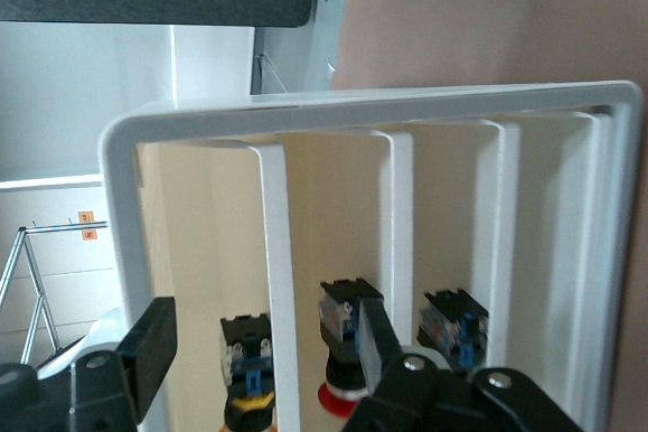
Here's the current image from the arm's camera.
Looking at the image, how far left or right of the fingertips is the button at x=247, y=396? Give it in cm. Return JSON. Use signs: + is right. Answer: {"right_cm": -1.6}
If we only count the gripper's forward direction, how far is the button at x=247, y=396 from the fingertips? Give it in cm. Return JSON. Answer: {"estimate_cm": 7.3}
